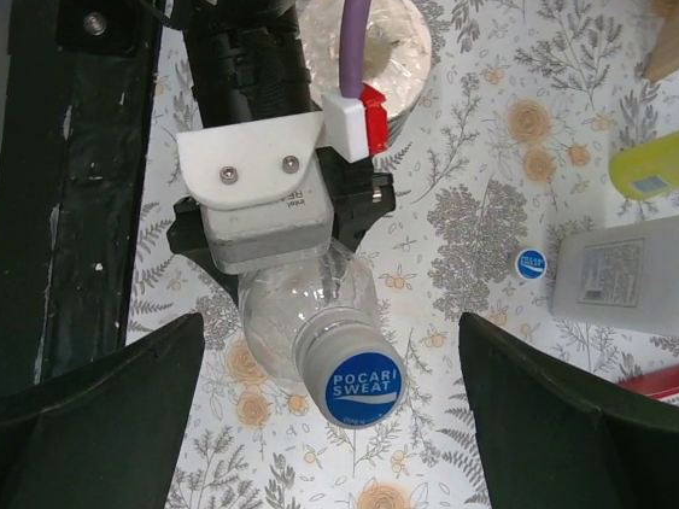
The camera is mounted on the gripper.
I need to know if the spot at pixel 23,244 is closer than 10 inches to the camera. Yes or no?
no
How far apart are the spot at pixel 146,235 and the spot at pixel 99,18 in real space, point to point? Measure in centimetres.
about 19.5 centimetres
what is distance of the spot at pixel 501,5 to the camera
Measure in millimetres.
about 437 millimetres
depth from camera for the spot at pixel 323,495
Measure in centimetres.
about 40.2 centimetres
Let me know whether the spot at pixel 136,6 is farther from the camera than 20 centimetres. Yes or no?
yes
